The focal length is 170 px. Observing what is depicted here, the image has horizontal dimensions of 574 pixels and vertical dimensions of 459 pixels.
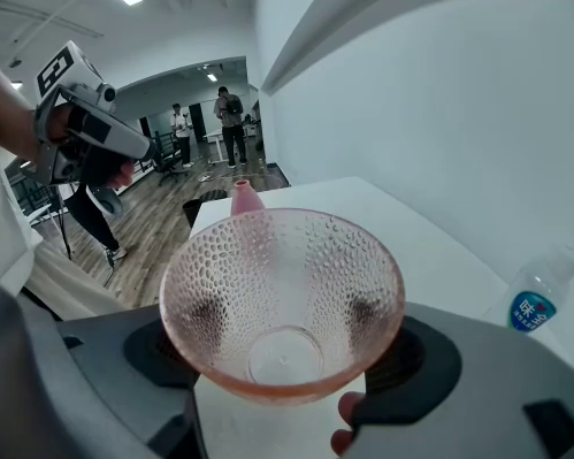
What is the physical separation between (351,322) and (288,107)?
2137 millimetres

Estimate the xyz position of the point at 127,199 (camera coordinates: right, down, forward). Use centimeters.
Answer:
(-327.6, -53.5, 279.5)

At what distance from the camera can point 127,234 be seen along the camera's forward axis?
1838mm

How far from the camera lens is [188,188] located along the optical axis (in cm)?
288.2

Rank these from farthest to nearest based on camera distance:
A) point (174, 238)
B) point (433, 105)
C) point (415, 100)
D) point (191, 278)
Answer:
point (174, 238), point (415, 100), point (433, 105), point (191, 278)

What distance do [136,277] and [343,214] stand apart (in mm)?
1791

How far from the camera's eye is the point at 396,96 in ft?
1.33

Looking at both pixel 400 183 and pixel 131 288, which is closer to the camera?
pixel 400 183

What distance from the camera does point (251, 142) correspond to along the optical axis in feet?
17.81

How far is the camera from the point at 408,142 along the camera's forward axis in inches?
16.80

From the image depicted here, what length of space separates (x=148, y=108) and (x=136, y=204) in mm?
3561

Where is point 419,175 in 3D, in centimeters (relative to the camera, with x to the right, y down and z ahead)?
(39.1, -15.1, 42.7)

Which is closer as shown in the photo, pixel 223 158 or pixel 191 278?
pixel 191 278

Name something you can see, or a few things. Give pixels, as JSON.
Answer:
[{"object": "water bottle", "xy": [537, 298]}, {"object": "pink dimpled glass cup", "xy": [287, 264]}]

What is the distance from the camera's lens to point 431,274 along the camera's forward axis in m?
0.27

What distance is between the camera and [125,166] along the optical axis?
0.508 feet

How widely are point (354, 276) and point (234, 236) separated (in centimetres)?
7.0

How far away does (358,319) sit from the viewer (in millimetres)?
83
